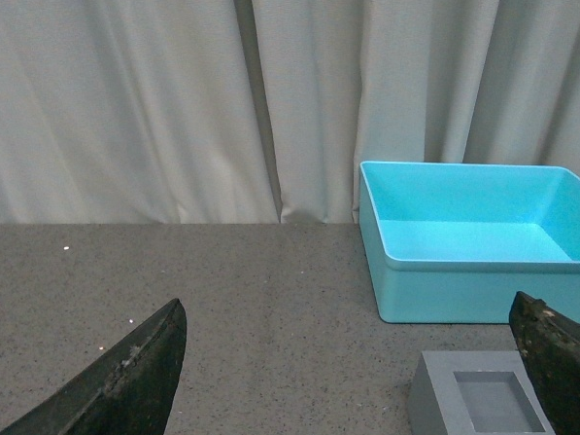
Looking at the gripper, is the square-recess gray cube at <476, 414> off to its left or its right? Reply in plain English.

With the gripper as reference, the square-recess gray cube at <476, 414> sits to the right.

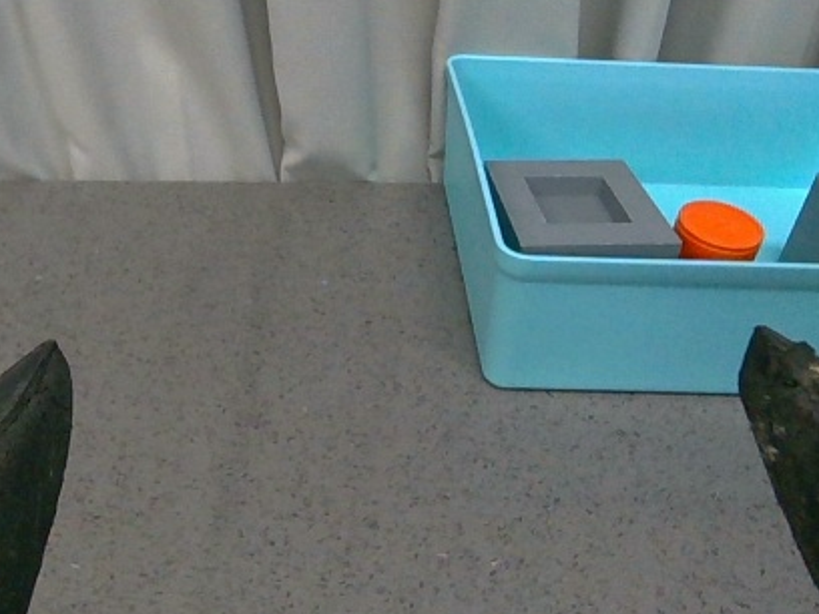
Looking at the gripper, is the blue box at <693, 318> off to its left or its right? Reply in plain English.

With the gripper as reference, the blue box at <693, 318> sits to the right.

